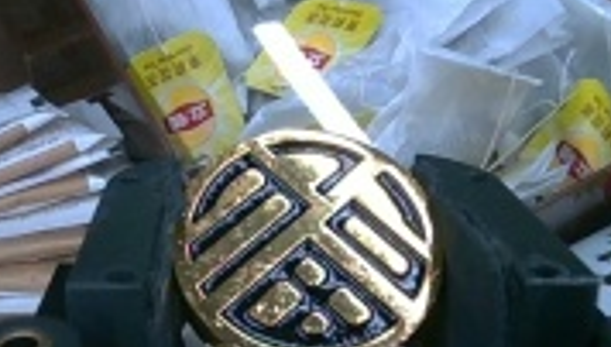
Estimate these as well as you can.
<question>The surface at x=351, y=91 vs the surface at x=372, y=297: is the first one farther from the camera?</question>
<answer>Yes</answer>
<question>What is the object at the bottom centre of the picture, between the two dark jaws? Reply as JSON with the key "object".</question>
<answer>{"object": "round gold disc with a raised, dark-filled character-like design"}</answer>
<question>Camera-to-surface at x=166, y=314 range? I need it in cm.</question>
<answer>It's roughly 8.1 cm from the lens.</answer>
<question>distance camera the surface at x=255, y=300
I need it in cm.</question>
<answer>The surface at x=255, y=300 sits about 8.8 cm away.</answer>
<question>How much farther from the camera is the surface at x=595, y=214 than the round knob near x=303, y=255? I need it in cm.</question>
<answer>It's 9.6 cm farther away.</answer>
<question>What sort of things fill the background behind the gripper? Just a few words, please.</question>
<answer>Tea bags and paper packets</answer>
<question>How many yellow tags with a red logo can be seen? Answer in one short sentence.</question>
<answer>There are three yellow tags with a red logo.</answer>
